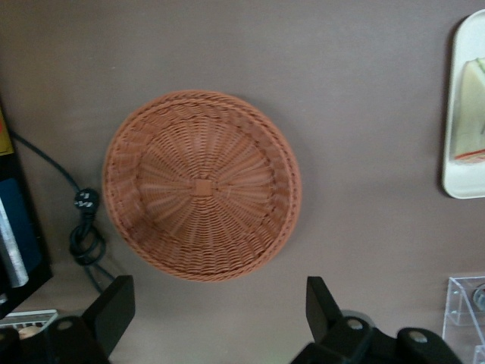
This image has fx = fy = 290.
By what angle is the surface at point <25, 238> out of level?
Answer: 81 deg
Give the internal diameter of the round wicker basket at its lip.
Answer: 0.27 meters
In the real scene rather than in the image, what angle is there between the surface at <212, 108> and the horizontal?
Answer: 64 deg
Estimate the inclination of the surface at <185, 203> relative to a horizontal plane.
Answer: 3 deg
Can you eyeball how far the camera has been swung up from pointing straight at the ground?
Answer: 16 deg
